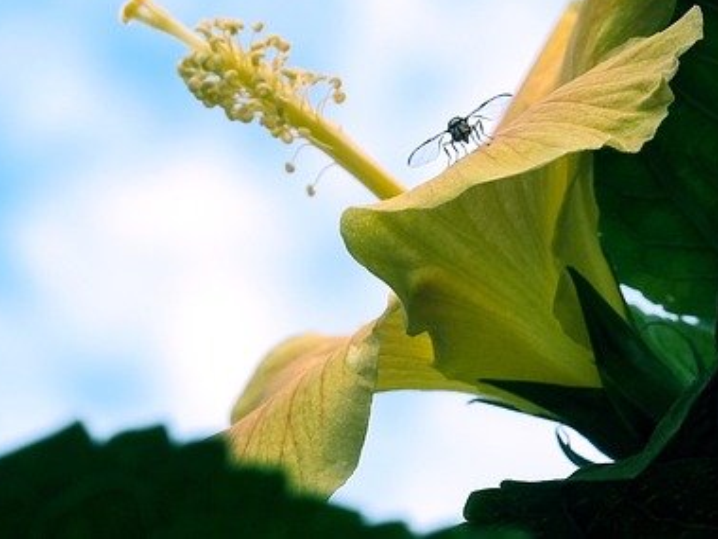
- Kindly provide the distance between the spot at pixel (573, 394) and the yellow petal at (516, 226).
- 2.9 centimetres or so.
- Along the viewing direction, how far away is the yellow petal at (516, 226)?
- About 37.7 centimetres from the camera.
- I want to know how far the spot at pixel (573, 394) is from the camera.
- That's 36.8 centimetres.
